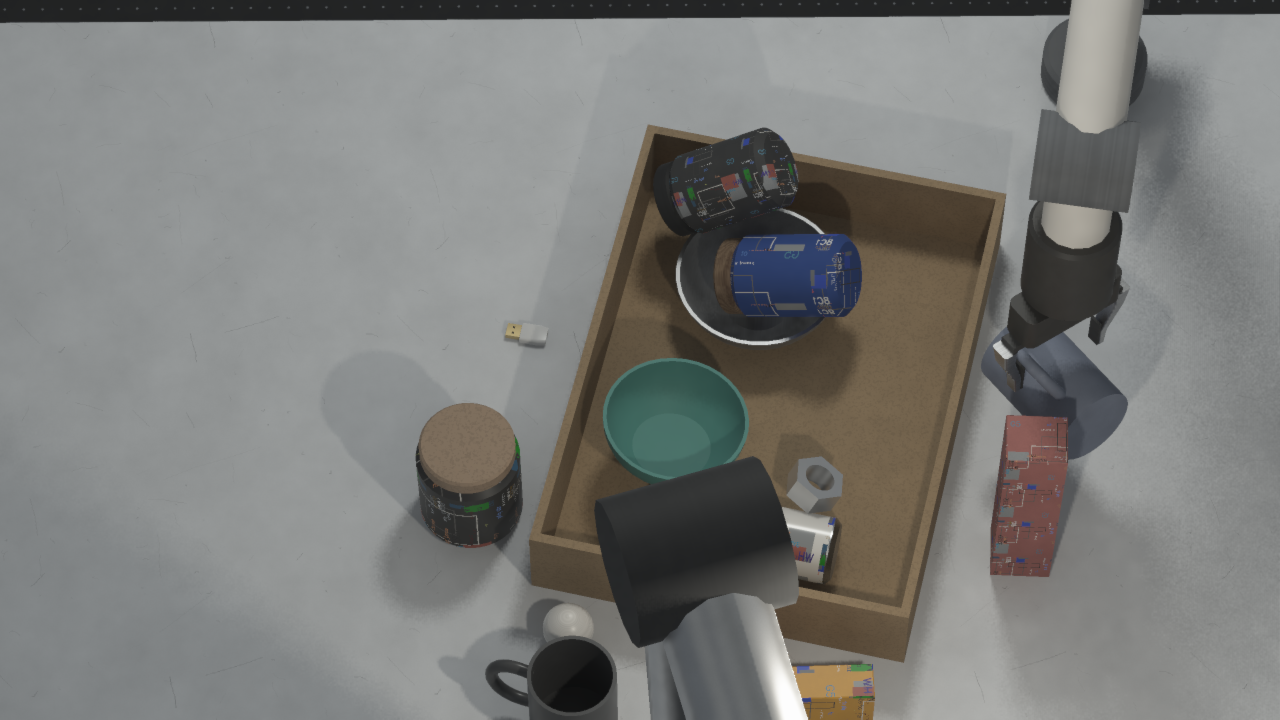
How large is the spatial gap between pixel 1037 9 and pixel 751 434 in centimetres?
143.2

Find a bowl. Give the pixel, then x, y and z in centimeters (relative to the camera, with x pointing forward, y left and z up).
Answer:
(674,419), at (332.2, -2.8, -4.8)

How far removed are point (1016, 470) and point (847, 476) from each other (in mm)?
222

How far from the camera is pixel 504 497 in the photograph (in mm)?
3250

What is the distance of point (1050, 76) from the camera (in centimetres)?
349.9

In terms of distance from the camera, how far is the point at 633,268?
3.434 meters

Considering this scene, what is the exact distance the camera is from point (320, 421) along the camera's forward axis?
132.42 inches

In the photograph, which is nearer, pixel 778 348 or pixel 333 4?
pixel 778 348

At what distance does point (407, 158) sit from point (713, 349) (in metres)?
0.319

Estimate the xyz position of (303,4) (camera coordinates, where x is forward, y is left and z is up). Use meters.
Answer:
(4.672, 0.378, 0.399)

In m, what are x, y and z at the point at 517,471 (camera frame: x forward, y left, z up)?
(3.248, 0.096, -0.087)

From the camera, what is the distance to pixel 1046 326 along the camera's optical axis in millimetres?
3131

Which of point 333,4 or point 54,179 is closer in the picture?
point 54,179

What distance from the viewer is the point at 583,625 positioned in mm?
3227

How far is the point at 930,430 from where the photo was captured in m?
3.353

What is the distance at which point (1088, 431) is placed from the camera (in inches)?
126.72

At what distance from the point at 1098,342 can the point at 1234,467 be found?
0.193m

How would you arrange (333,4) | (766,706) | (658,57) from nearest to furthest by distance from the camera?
(766,706) → (658,57) → (333,4)
